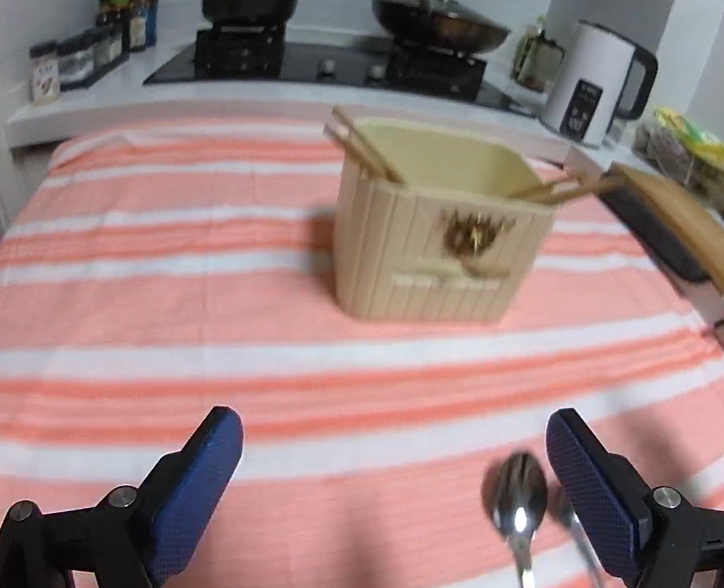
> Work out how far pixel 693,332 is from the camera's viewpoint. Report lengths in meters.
0.384m
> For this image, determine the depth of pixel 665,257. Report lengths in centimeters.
45.7cm
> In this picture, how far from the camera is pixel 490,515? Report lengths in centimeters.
22.4cm
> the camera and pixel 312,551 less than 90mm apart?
no
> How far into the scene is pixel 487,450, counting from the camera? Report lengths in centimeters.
26.0cm
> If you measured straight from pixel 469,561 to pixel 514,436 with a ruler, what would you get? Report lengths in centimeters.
10.3cm
